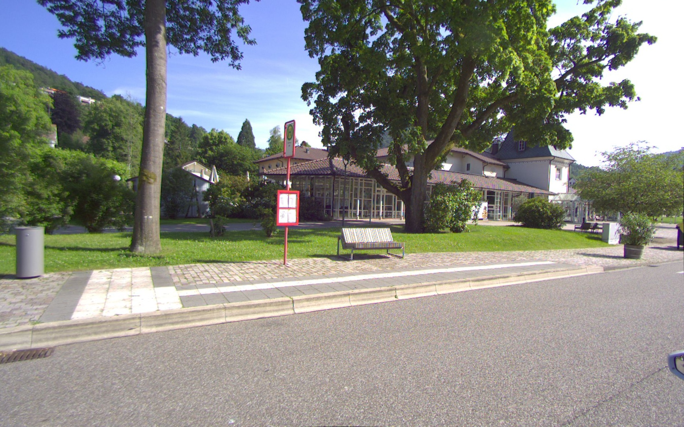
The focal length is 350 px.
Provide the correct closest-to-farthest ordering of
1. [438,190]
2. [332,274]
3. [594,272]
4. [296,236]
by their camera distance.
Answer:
[332,274], [594,272], [296,236], [438,190]

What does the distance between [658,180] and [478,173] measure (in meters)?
22.5

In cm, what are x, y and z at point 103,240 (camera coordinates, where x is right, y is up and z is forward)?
(-667, -63, 971)

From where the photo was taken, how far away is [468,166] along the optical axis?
4552 cm

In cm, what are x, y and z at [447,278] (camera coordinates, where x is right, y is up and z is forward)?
(213, -122, 721)

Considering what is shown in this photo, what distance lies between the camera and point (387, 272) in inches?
294

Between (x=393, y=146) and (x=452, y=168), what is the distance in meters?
32.8

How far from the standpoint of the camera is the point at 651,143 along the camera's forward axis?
24.2 meters

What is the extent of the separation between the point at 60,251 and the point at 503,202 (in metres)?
42.2

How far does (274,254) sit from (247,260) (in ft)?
3.27

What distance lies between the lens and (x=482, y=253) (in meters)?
11.0

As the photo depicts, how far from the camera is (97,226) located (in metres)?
12.2

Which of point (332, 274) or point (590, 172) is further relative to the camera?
point (590, 172)

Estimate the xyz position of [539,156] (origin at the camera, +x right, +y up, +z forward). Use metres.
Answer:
(25.32, 7.45, 45.52)

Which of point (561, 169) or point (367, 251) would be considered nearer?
point (367, 251)

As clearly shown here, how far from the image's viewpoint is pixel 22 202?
945 cm

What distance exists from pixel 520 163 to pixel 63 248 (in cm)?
5045

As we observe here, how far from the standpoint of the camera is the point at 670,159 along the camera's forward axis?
23.8 meters

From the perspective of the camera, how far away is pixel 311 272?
274 inches

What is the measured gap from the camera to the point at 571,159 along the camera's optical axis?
47.7 metres

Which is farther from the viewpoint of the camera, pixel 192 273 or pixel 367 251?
pixel 367 251

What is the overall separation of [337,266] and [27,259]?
17.6ft

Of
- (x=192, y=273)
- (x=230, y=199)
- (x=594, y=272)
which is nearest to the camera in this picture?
(x=192, y=273)
